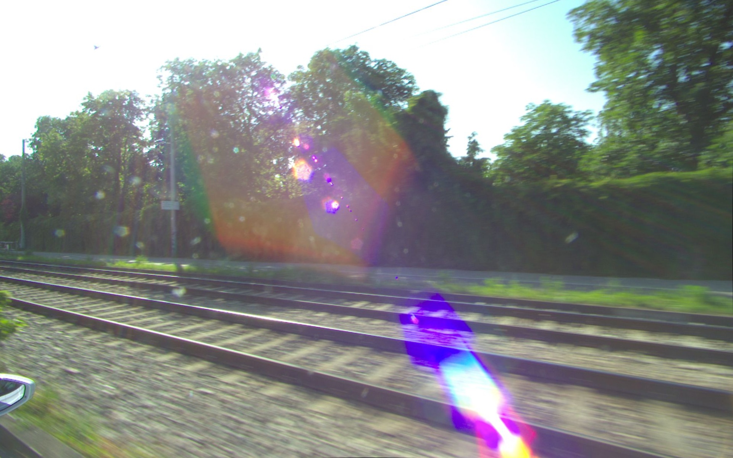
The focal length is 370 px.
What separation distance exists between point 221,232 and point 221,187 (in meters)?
2.87

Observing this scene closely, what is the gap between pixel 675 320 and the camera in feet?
21.0

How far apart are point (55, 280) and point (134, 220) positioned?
549 inches

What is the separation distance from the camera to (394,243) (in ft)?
50.3

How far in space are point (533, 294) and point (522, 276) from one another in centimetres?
390

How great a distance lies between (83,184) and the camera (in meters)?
33.4

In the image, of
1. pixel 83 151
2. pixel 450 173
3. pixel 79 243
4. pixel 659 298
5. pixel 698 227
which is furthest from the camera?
pixel 83 151

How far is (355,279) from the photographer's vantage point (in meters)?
11.1

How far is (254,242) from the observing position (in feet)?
63.8

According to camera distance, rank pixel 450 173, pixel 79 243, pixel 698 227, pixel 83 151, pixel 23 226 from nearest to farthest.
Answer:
pixel 698 227
pixel 450 173
pixel 79 243
pixel 83 151
pixel 23 226

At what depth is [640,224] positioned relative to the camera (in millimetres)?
11060

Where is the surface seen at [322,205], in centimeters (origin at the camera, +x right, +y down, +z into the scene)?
(-205, -135, 1732)

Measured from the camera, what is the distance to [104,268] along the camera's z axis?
17528 millimetres

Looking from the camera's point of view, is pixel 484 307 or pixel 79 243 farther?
pixel 79 243

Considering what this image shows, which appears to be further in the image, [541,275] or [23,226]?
[23,226]

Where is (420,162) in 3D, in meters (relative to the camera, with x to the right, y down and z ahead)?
(2.04, -2.75, 14.44)

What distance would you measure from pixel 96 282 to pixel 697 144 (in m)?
21.6

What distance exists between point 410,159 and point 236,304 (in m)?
9.35

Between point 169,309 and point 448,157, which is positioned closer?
point 169,309

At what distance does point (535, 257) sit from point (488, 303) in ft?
18.1

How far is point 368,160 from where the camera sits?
17.0m

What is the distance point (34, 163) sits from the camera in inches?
1805

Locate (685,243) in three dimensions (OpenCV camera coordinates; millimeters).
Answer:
(9064, 197, 10654)
